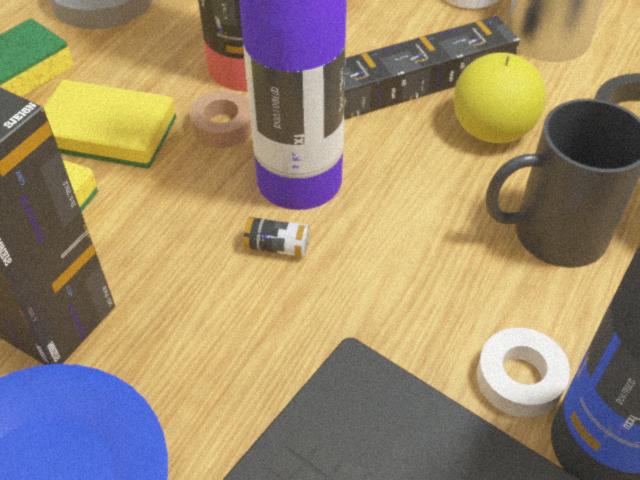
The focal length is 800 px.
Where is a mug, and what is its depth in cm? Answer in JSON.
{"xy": [569, 191], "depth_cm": 58.0}
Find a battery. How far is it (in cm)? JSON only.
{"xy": [276, 236], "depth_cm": 63.5}
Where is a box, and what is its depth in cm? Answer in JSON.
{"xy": [420, 65], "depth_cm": 74.4}
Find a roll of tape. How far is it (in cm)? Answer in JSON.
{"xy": [513, 391], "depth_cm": 55.2}
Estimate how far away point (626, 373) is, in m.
0.43
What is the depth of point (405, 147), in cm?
73.0
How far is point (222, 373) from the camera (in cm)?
58.3
